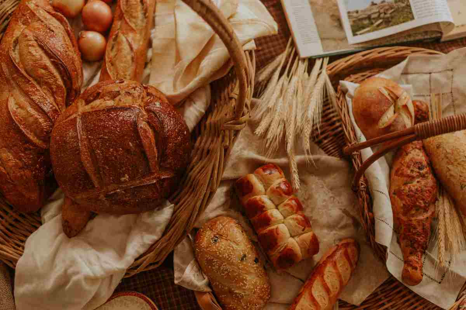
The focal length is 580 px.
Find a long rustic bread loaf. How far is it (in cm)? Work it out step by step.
Position in the image: (413, 201)
Edges: (412, 285), (414, 100)
Size in pixels = √((414 - 412)² + (285 - 100)²) = 185 px
Actual size ≈ 31.9 cm
Depth = focal length · actual size / size in pixels = 580 · 31.9 / 185 = 100.0 cm
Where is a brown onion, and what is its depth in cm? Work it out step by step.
Position in the image: (91, 45)
Edges: (85, 31), (98, 60)
Size in pixels = √((98 - 85)² + (60 - 31)²) = 32 px
Actual size ≈ 5.7 cm
Depth = focal length · actual size / size in pixels = 580 · 5.7 / 32 = 103.3 cm
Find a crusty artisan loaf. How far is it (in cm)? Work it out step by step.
Position in the image: (120, 148)
Edges: (58, 183), (180, 114)
Size in pixels = √((180 - 58)² + (183 - 114)²) = 140 px
Actual size ≈ 22.0 cm
Depth = focal length · actual size / size in pixels = 580 · 22.0 / 140 = 91.1 cm
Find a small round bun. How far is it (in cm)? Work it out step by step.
Position in the image: (381, 107)
Edges: (354, 95), (413, 121)
Size in pixels = √((413 - 354)² + (121 - 95)²) = 64 px
Actual size ≈ 11.4 cm
Depth = focal length · actual size / size in pixels = 580 · 11.4 / 64 = 103.3 cm
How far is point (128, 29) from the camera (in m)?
1.033
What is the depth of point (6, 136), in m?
0.945
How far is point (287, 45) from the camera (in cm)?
114.4
